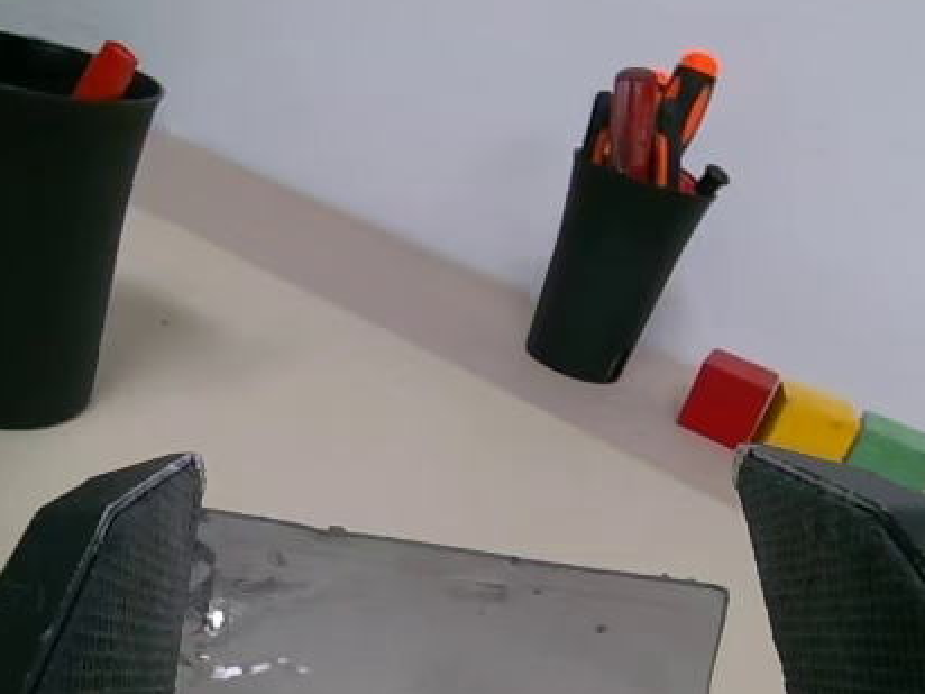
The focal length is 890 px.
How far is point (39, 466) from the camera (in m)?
0.287
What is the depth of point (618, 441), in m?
0.440
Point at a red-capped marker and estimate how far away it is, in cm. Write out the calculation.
Pixel: (106, 68)
Edges: (93, 101), (126, 45)
Span in pixels = √((126 − 93)² + (101 − 45)²) = 65 px
Physical span ≈ 1.9 cm
Depth = focal length × physical span / span in pixels = 890 × 1.9 / 65 = 26.0 cm
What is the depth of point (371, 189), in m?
0.691
